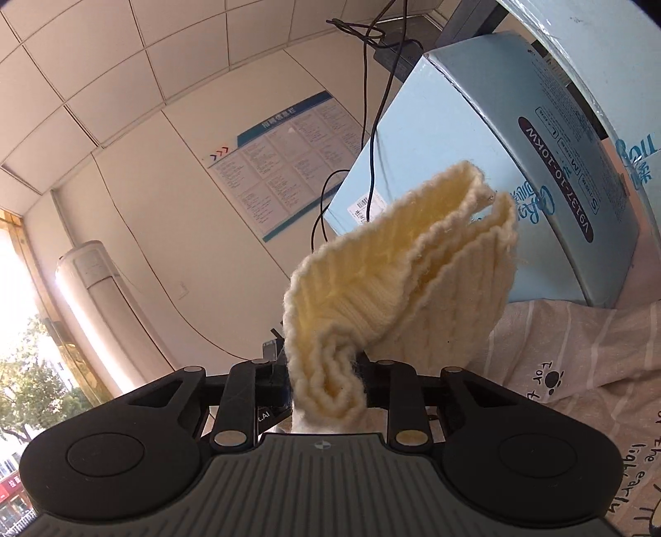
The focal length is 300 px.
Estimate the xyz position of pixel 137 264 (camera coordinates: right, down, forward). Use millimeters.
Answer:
(-1204, -71, 1783)

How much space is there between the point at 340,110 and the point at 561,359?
2.503m

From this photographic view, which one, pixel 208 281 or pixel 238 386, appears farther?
pixel 208 281

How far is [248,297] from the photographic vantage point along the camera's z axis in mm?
1918

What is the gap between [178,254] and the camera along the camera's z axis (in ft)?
6.088

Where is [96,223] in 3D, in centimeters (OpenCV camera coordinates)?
(-157.7, -36.2, 174.6)

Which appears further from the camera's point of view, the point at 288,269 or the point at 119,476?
the point at 288,269

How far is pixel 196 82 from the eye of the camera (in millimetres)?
1952

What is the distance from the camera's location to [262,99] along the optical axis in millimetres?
2129

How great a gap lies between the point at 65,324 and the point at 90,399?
534 mm

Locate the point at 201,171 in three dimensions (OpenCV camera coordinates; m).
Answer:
(-0.829, -0.723, 1.965)

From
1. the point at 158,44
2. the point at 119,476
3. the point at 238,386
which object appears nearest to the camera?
the point at 119,476

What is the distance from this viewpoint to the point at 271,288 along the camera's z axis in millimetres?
1959

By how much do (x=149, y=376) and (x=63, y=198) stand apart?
1634 millimetres

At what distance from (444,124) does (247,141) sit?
2.110 metres

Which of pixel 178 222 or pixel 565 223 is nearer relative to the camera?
pixel 565 223

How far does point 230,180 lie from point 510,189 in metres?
2.028

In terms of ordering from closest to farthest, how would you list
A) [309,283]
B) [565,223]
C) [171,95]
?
1. [309,283]
2. [565,223]
3. [171,95]

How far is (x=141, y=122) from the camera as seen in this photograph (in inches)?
74.62

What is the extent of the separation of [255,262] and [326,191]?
0.708 metres

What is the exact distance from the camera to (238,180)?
6.599 feet

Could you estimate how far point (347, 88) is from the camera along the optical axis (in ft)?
7.567

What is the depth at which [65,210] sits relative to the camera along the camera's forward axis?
168.7 centimetres
